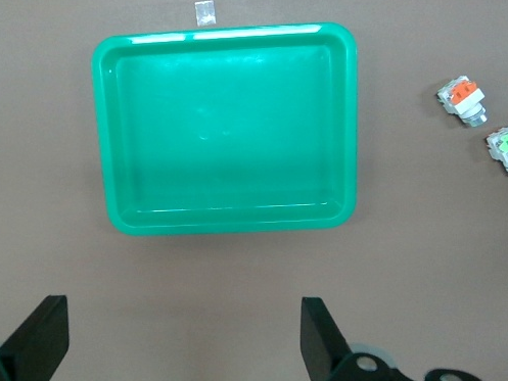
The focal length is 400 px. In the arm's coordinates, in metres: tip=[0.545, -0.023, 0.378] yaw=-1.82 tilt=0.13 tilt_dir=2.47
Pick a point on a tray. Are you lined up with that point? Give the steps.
Tray: at (229, 134)
Going straight down, the gripper lands at: (217, 144)
Error right in the image ≈ 0.015 m
Error up in the image ≈ 0.013 m
Image right, in the arm's axes = (cos(yaw), sin(yaw)) = (cos(-1.82), sin(-1.82)) = (-0.247, -0.969)
Image up, in the arm's axes = (-sin(yaw), cos(yaw)) = (0.969, -0.247)
Move = error right × image right + error up × image up = 0.015 × (-0.247, -0.969) + 0.013 × (0.969, -0.247) = (0.009, -0.018) m
New position = tip + move = (0.545, -0.023) + (0.009, -0.018) = (0.554, -0.041) m
Distance to move = √(0.009² + (-0.018)²) = 0.02012 m
Lined up (within 0.02 m)? 0.02012 ≥ 0.02, so no
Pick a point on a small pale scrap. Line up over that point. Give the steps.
Small pale scrap: at (205, 16)
Going straight down, the gripper lands at: (217, 144)
Error right in the image ≈ -0.014 m
Error up in the image ≈ 0.167 m
Image right, in the arm's axes = (cos(yaw), sin(yaw)) = (cos(-1.82), sin(-1.82)) = (-0.247, -0.969)
Image up, in the arm's axes = (-sin(yaw), cos(yaw)) = (0.969, -0.247)
Move = error right × image right + error up × image up = -0.014 × (-0.247, -0.969) + 0.167 × (0.969, -0.247) = (0.165, -0.028) m
New position = tip + move = (0.545, -0.023) + (0.165, -0.028) = (0.710, -0.051) m
Distance to move = √(0.165² + (-0.028)²) = 0.167 m
Lined up before moving (within 0.02 m)? 0.167 ≥ 0.02, so no
